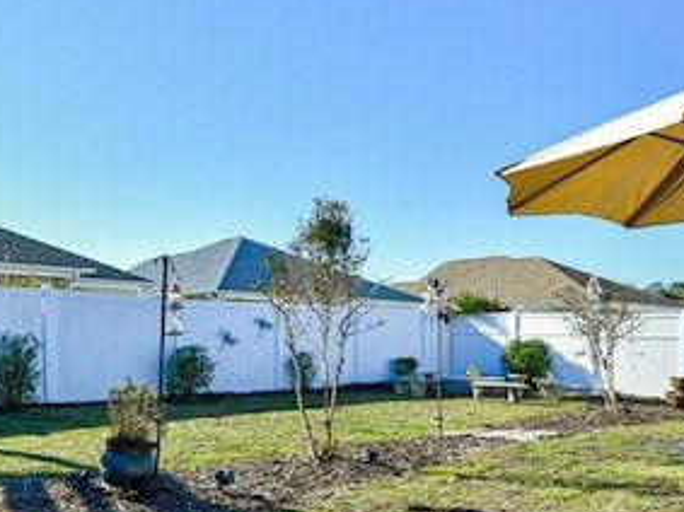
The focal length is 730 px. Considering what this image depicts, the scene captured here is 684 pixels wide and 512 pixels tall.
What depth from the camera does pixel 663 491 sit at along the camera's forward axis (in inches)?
226

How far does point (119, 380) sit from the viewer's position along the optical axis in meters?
11.7

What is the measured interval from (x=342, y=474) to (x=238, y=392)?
780 cm

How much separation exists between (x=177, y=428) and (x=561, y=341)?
8674 mm

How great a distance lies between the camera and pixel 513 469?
6604 mm

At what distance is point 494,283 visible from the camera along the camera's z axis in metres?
32.0

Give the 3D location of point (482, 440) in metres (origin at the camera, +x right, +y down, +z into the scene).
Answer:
(1.50, 2.08, 8.38)

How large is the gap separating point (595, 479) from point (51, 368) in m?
7.92

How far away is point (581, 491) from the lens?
5708mm

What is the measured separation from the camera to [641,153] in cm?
507

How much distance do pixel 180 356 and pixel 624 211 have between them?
8.43m

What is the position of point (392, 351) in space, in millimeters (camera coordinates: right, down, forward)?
(1019, 2138, 16333)

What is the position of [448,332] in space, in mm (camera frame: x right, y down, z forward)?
(2204, 1706, 16408)

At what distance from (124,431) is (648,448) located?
5.54 meters

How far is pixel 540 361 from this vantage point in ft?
46.8

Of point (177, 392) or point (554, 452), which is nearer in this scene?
point (554, 452)

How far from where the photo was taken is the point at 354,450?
287 inches

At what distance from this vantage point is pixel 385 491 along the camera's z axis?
219 inches

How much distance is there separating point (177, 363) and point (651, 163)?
8912mm
